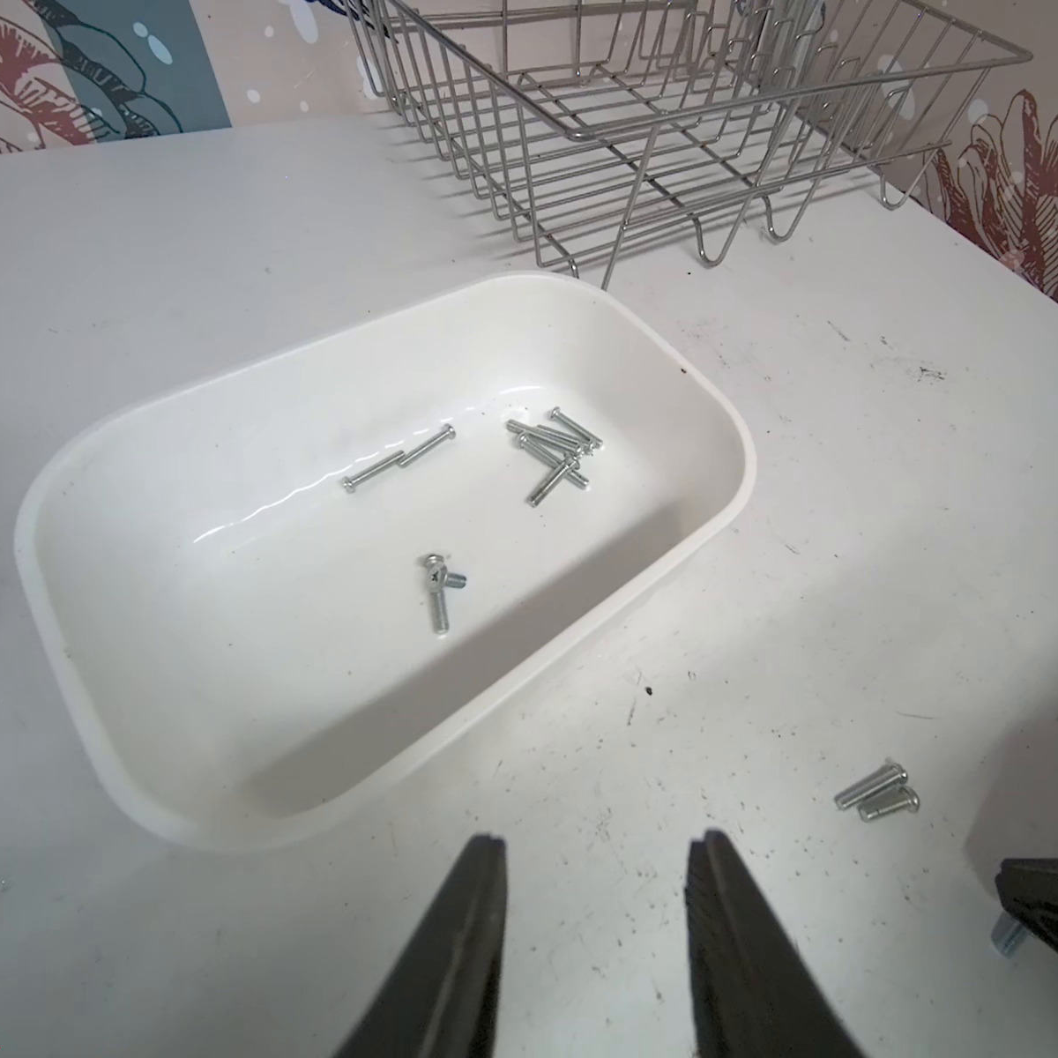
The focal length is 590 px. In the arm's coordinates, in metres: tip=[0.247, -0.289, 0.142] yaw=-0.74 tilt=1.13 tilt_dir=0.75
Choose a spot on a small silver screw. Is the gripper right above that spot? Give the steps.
Small silver screw: at (901, 799)
Spot straight below the gripper: (536, 931)
Gap right in the image ≈ 0.147 m
Gap up in the image ≈ 0.044 m
Image right, in the arm's axes = (cos(yaw), sin(yaw)) = (cos(-0.74), sin(-0.74)) = (0.738, -0.674)
Image up, in the arm's axes = (-sin(yaw), cos(yaw)) = (0.674, 0.738)
Move = gap right · image right + gap up · image up = 0.147 · (0.738, -0.674) + 0.044 · (0.674, 0.738) = (0.138, -0.067) m
Goal = tip + move = (0.247, -0.289) + (0.138, -0.067) = (0.385, -0.356) m
Length of the move = √(0.138² + (-0.067)²) = 0.153 m
Lined up (within 0.02 m)? 0.153 ≥ 0.02, so no
